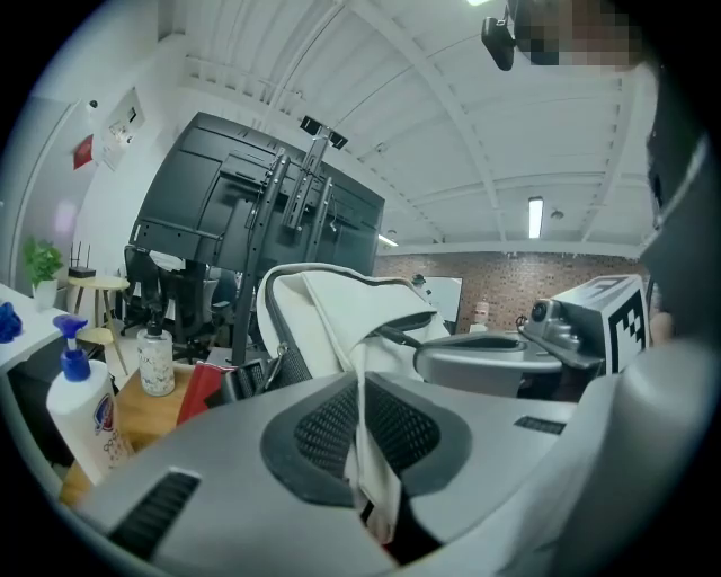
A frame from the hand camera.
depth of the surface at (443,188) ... 2.4 m.
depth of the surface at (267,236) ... 0.6 m.
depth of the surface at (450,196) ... 2.5 m.
